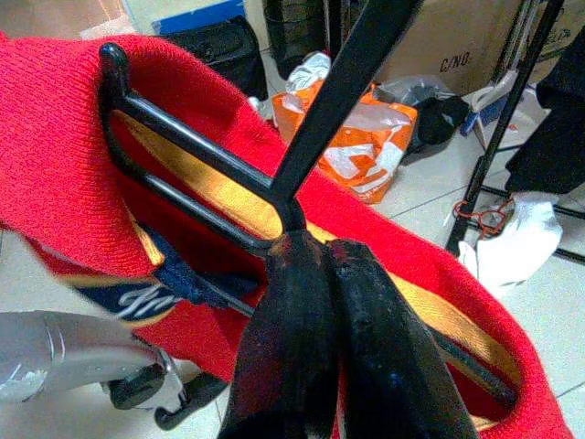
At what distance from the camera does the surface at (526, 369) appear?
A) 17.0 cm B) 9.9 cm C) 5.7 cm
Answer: B
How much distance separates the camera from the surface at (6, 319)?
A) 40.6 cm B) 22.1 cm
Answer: A
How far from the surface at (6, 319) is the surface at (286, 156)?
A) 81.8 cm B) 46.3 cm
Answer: B
